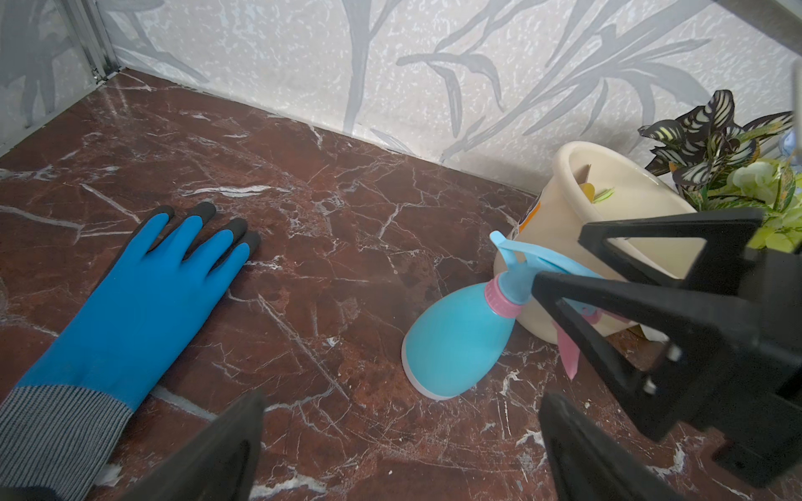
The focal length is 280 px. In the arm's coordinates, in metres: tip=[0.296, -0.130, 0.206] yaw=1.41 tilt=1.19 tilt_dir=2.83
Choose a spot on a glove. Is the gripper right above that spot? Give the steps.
Glove: at (143, 302)
Going straight down, the gripper lands at: (322, 462)
Gap right in the picture: about -0.171 m
Gap up in the picture: about 0.100 m
Picture right, in the arm's axes = (cos(yaw), sin(yaw)) = (cos(1.41), sin(1.41)) = (0.160, 0.987)
Picture up, in the arm's axes = (-sin(yaw), cos(yaw)) = (-0.987, 0.160)
Move = gap right * picture right + gap up * picture up = -0.171 * (0.160, 0.987) + 0.100 * (-0.987, 0.160) = (-0.126, -0.153) m
Goal = tip + move = (0.296, -0.130) + (-0.126, -0.153) = (0.170, -0.283) m
Length of the move = sqrt((-0.126)^2 + (-0.153)^2) = 0.198 m
Lined up (within 0.02 m)? 0.198 >= 0.02, so no
